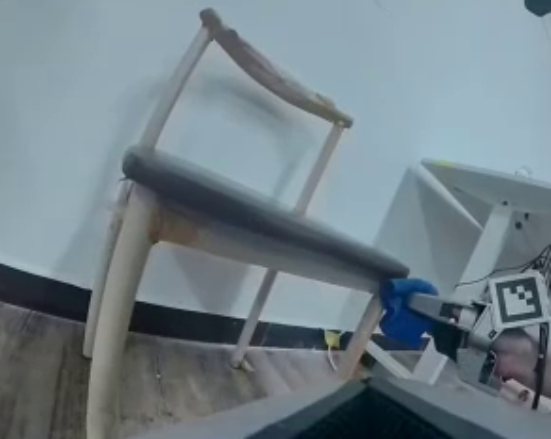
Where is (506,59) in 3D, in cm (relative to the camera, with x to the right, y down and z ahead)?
(104.5, -82.4, 99.2)

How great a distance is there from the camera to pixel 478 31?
2.896ft

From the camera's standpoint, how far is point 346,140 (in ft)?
2.60

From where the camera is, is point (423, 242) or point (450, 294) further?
point (450, 294)

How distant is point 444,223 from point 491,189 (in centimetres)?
39.1

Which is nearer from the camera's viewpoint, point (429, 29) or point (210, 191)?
point (210, 191)

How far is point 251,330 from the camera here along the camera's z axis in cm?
69.7

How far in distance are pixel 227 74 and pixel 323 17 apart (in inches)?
11.89

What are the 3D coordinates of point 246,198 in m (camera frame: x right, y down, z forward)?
(-0.025, -0.018, 0.253)

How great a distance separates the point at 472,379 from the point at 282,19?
82.3 cm

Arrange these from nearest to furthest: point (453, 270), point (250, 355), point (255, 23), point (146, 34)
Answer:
point (146, 34) → point (255, 23) → point (250, 355) → point (453, 270)

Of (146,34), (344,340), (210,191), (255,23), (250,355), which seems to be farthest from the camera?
(344,340)

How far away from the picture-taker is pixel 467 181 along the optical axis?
2.559ft

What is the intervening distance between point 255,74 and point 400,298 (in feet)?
1.75

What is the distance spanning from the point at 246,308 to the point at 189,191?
0.62 metres

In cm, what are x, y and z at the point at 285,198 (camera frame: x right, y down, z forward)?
(2.6, -5.5, 76.3)

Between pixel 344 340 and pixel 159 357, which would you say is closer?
pixel 159 357

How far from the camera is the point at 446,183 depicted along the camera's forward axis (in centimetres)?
89.5

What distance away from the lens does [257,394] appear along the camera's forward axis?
0.61 meters

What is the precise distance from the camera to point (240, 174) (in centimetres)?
70.0

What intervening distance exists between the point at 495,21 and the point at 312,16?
97.9cm

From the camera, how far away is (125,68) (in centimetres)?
55.5

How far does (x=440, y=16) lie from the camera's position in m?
0.80
